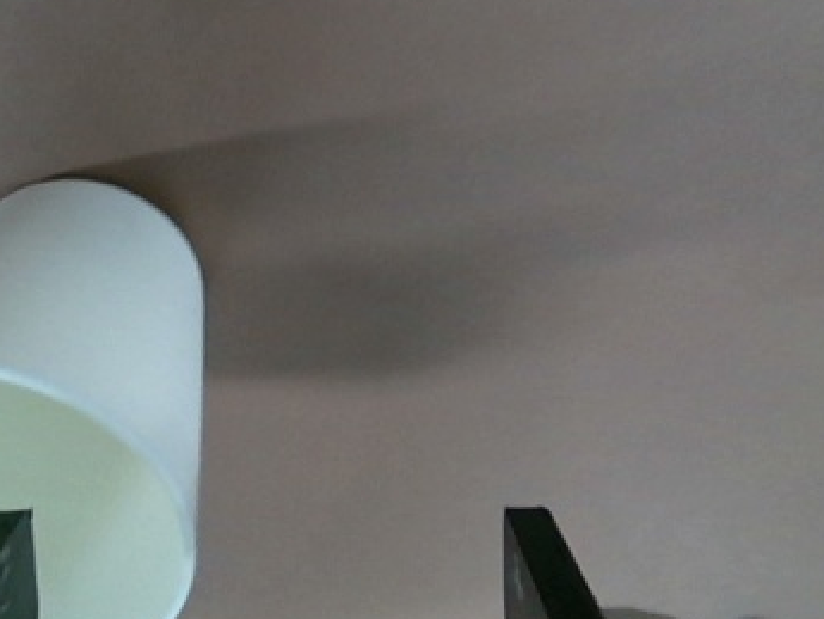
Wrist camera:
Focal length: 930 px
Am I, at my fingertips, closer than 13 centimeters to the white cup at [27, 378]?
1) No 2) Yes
2
